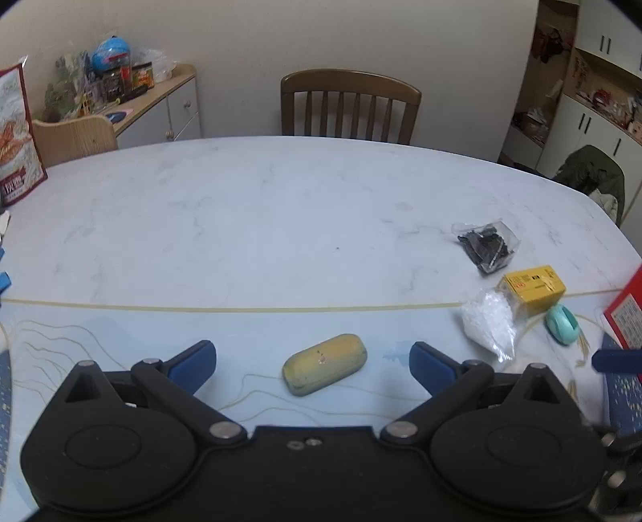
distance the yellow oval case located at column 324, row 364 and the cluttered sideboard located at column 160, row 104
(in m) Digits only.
0.716
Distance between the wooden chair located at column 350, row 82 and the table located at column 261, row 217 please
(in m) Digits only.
0.764
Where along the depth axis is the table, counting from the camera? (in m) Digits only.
0.277
